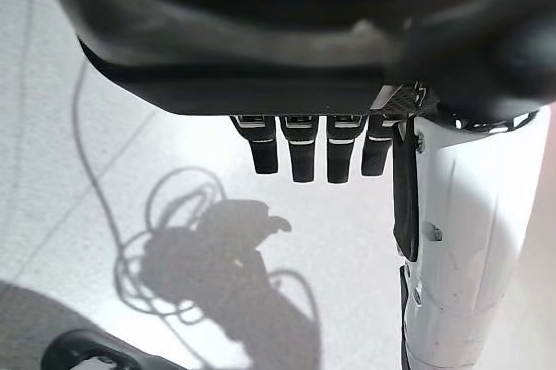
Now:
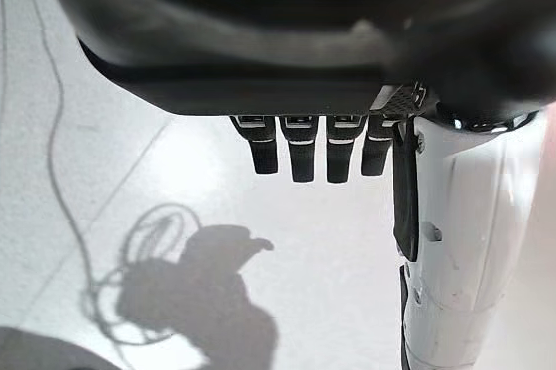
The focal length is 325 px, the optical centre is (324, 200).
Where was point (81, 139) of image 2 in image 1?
[96, 83]
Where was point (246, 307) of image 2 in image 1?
[264, 285]
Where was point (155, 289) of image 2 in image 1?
[167, 252]
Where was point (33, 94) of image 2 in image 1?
[47, 29]
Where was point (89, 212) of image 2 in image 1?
[99, 163]
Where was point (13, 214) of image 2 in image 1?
[18, 157]
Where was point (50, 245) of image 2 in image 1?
[56, 194]
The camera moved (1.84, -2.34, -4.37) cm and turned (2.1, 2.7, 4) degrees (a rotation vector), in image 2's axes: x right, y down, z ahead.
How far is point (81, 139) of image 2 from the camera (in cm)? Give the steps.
Match in image 1: (96, 83)
Lens distortion: small
With the camera's turn undone = (96, 83) rotated by (-2.1, -2.7, -4) degrees = (68, 109)
Shift in y = 109 − 139 = -30 px
Pixels from centre = 109 − 200 = -91 px
Depth = (focal length × move down − pixels from centre × move ahead) ÷ shift = (325 × (-2.34) − (-91) × (-4.37)) ÷ (-30) = (-760.5 − 397.67) ÷ (-30) = -1158.17 ÷ (-30) = 38.6 cm
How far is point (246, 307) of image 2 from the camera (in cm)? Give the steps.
Match in image 1: (264, 285)
Lens distortion: small
With the camera's turn undone = (264, 285) rotated by (-2.1, -2.7, -4) degrees = (254, 303)
Shift in x = 254 − 246 = 8 px, too small to triangulate
Depth by eye ≈ 40.0 cm
